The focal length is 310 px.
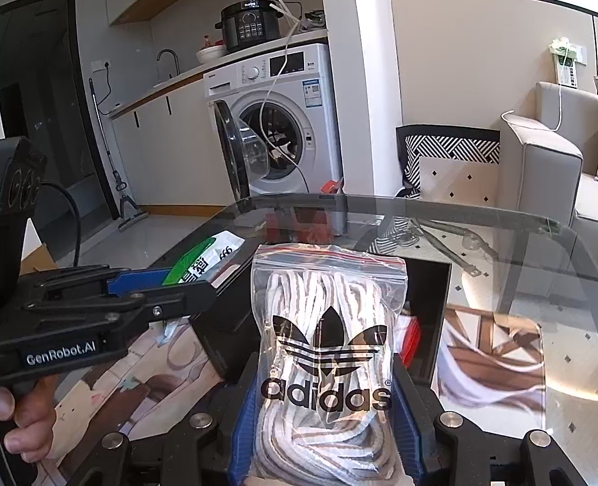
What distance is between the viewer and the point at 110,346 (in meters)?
0.11

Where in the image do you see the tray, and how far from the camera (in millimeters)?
(431, 291), 239 millimeters

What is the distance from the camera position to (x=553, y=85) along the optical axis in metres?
0.87

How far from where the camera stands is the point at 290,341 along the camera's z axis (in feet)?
0.36

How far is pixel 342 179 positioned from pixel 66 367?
123.4cm

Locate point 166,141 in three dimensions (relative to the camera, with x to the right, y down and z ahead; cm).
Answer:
(-82.8, -65.2, 173.0)

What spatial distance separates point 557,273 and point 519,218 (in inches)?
6.15

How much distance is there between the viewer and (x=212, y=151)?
159.1 centimetres

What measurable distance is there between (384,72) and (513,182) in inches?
28.16

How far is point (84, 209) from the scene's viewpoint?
260.4 centimetres

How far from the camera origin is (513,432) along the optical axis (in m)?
0.15

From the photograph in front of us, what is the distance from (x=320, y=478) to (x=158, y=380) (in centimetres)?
24.4

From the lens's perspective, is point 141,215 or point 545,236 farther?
point 141,215

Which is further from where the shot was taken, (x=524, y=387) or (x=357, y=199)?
(x=357, y=199)

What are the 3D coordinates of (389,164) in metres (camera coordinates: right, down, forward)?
(0.402, -0.369, 1.339)

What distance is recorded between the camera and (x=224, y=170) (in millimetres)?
1625

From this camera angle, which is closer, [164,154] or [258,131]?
[258,131]

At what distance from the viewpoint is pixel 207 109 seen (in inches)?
56.93
